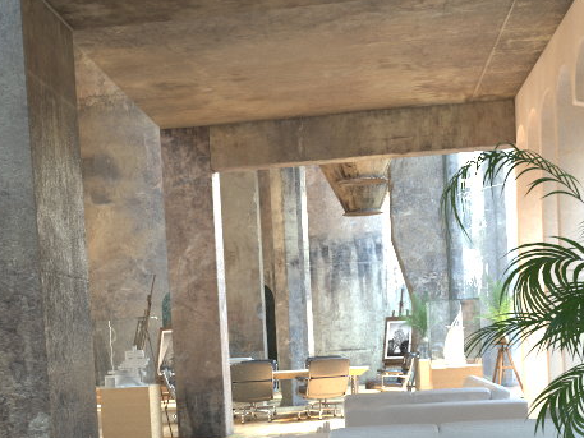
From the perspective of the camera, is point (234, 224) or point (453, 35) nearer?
point (453, 35)

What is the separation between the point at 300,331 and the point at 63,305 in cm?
1350

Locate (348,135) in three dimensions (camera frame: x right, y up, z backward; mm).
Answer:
(664, 966, -14060)

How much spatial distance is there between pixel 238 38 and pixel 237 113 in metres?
3.19

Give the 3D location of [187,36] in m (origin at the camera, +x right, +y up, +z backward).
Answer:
(-0.92, 1.56, -10.21)

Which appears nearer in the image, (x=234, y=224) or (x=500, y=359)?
(x=500, y=359)

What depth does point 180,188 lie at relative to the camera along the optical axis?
14.1 m

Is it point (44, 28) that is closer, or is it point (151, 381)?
point (44, 28)

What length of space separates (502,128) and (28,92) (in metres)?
8.48

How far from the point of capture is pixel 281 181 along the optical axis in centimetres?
2019

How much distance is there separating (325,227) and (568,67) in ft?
55.4

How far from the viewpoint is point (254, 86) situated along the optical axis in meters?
12.3

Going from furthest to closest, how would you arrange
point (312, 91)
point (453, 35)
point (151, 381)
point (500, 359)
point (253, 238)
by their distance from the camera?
1. point (151, 381)
2. point (253, 238)
3. point (500, 359)
4. point (312, 91)
5. point (453, 35)

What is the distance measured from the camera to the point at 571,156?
1102 cm

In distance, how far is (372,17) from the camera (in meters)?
10.1

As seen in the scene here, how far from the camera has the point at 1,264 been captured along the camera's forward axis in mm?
6347

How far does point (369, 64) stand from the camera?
463 inches

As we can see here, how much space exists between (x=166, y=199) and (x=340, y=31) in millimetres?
4414

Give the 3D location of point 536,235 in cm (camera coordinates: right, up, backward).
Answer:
(290, -23, -1384)

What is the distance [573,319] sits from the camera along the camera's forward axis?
421 cm

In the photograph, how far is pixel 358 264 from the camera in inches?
1079

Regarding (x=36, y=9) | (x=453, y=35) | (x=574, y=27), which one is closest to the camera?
(x=36, y=9)

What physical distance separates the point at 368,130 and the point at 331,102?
2.72 ft
